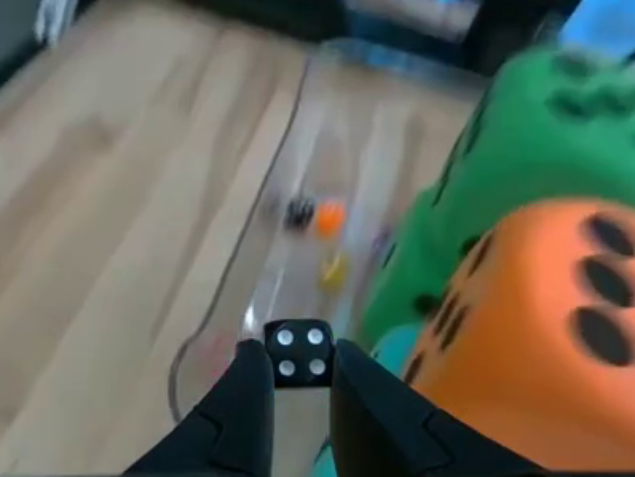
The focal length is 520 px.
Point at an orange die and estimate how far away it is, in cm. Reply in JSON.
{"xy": [591, 353], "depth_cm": 11.9}
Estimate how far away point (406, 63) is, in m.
0.485
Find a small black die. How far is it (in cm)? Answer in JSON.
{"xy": [297, 337], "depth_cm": 10.9}
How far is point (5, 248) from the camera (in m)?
0.306
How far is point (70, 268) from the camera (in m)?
0.305
